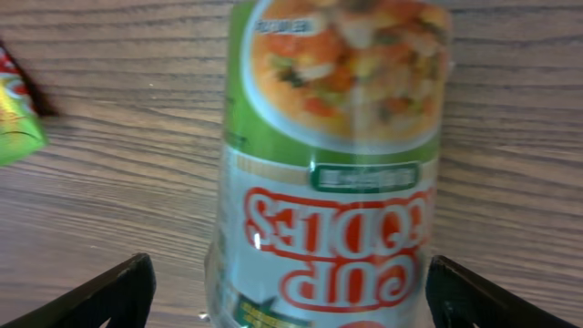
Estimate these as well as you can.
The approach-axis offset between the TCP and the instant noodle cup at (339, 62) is 0.7 centimetres.
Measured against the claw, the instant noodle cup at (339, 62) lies right.
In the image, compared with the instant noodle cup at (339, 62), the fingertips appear lower.
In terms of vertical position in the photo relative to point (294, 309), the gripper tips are further up.
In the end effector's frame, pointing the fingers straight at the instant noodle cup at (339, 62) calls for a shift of 1.3 centimetres to the right and 6.3 centimetres up.
